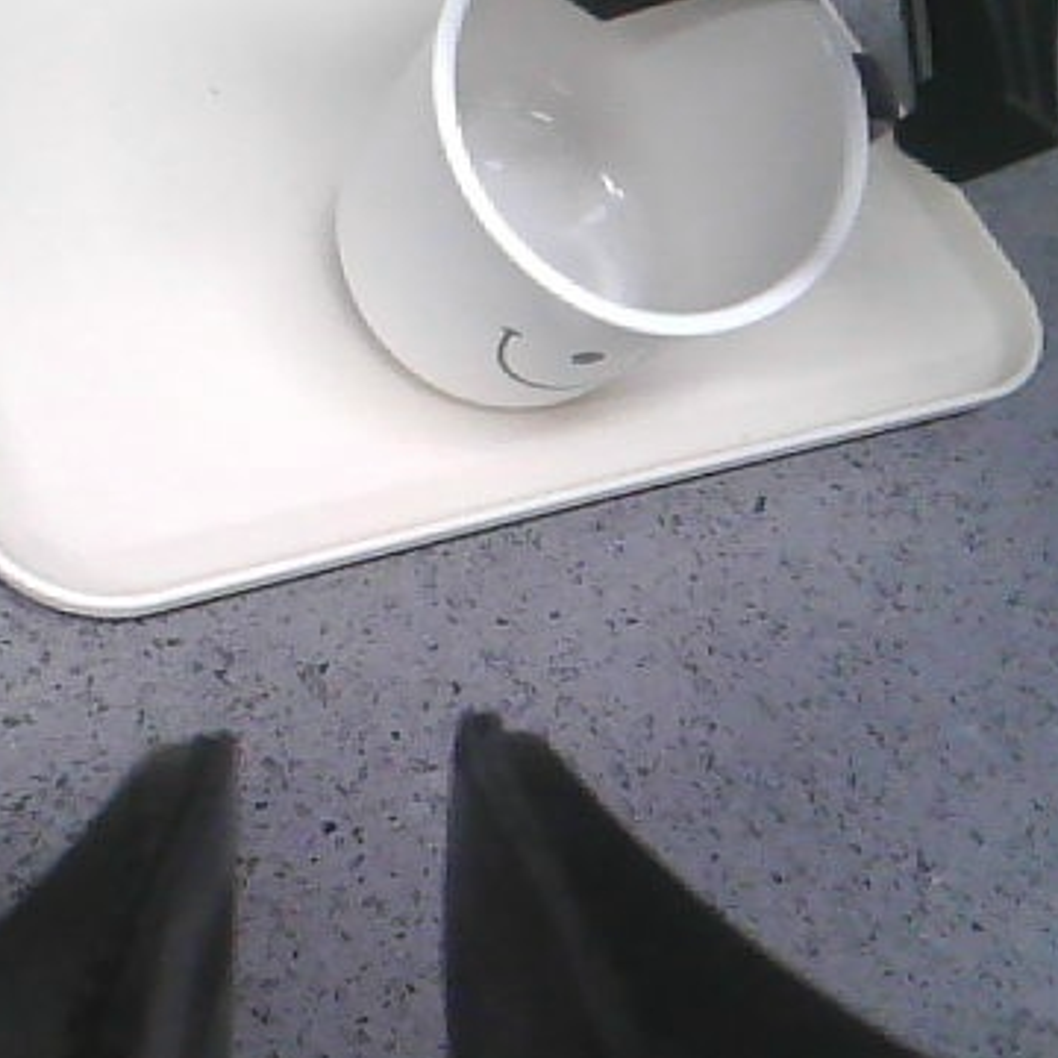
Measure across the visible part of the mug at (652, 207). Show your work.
Physical size ≈ 8.8 cm
Edges: (414, 68), (802, 294)
Apparent size = √((802 - 414)² + (294 - 68)²) = 449 px
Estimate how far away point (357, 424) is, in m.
0.346
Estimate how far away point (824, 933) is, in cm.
31.1
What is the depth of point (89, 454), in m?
0.324
